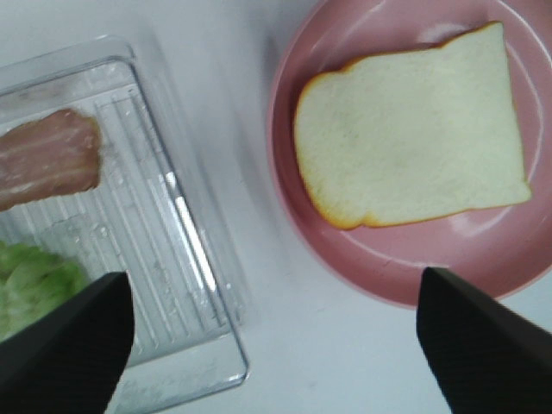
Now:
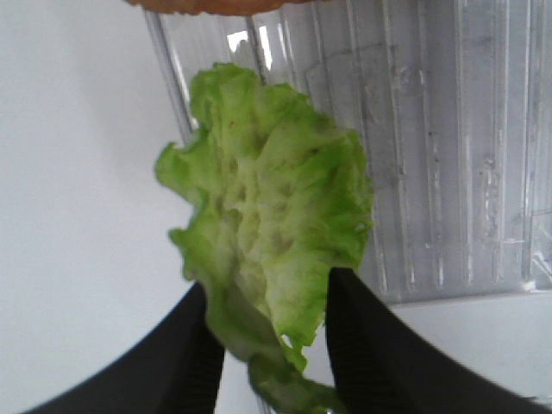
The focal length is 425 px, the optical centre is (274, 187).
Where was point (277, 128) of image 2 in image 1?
[16, 267]
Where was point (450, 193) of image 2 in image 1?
[143, 287]
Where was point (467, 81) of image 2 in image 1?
[130, 226]
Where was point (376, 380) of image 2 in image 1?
on the gripper
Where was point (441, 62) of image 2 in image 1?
[114, 218]
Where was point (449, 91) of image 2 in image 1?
[123, 232]
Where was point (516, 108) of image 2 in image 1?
[161, 235]
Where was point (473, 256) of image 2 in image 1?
[169, 323]
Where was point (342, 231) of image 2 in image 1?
hidden
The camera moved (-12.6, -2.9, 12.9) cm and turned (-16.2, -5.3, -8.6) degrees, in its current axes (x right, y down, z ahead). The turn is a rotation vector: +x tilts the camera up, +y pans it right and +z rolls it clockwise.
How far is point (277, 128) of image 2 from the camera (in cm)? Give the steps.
In image 1: (16, 267)
Lens distortion: small
Corrected for the turn = (16, 267) rotated by (16.2, 5.3, 8.6) degrees = (67, 111)
Parallax in x = 67 − 277 = -210 px
Pixels from centre = 67 − 274 = -207 px
Depth = (focal length × move right − pixels from centre × move ahead) / parallax = (425 × (-12.6) − (-207) × 12.9) / (-210) = (-5355 − (-2670.3)) / (-210) = -2684.7 / (-210) = 12.8 cm
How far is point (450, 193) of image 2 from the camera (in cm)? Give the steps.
In image 1: (143, 287)
Lens distortion: small
Corrected for the turn = (143, 287) rotated by (16.2, 5.3, 8.6) degrees = (183, 148)
Parallax in x = 183 − 450 = -267 px
Pixels from centre = 183 − 274 = -91 px
Depth = (focal length × move right − pixels from centre × move ahead) / parallax = (425 × (-12.6) − (-91) × 12.9) / (-267) = (-5355 − (-1173.9)) / (-267) = -4181.1 / (-267) = 15.7 cm
